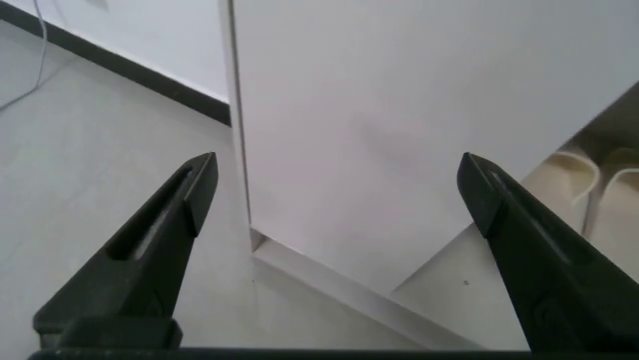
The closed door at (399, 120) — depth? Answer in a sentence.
The z-distance from the camera to the closed door at (399, 120) is 0.295 metres.

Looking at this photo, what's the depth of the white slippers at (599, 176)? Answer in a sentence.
The white slippers at (599, 176) lie at roughly 0.447 metres from the camera.

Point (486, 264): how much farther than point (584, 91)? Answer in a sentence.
The front-to-back separation from point (584, 91) back to point (486, 264) is 0.414 metres.

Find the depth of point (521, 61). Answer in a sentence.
The camera depth at point (521, 61) is 0.220 metres.

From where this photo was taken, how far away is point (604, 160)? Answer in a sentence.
In camera coordinates, point (604, 160) has a depth of 0.489 metres.

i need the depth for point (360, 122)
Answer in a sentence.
From the lens, point (360, 122) is about 0.316 metres away.

